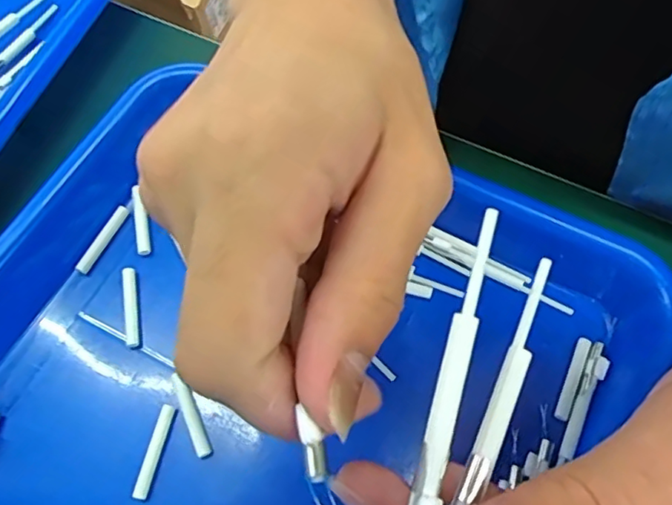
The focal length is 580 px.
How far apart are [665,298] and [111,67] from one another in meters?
0.281

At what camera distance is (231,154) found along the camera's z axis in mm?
116

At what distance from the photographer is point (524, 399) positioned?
227 millimetres

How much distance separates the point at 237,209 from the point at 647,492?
9.1 cm

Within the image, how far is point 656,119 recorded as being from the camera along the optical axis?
206 millimetres

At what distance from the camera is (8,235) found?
8.86 inches

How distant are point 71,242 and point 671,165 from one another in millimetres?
243

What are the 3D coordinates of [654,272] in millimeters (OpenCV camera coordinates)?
(120, 8, 218)

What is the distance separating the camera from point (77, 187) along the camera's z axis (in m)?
0.241

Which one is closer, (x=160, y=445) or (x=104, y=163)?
(x=160, y=445)

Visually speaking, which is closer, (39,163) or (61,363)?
(61,363)

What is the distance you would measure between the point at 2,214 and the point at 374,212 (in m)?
0.205

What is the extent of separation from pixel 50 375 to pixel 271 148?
16.7cm

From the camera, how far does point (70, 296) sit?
0.791 ft

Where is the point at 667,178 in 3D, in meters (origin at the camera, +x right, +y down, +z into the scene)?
(0.131, -0.029, 0.228)

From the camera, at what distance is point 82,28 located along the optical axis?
10.98 inches

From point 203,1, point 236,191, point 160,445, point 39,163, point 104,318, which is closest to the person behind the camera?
point 236,191

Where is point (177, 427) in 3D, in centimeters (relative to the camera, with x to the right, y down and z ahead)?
(-6.0, 6.6, 21.7)

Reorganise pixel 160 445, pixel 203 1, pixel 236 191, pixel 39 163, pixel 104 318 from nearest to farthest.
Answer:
pixel 236 191
pixel 160 445
pixel 104 318
pixel 39 163
pixel 203 1

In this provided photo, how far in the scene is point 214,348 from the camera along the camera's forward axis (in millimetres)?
114

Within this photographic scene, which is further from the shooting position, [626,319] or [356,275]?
[626,319]

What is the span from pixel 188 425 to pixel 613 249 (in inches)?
6.98

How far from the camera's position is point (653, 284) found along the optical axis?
0.716ft
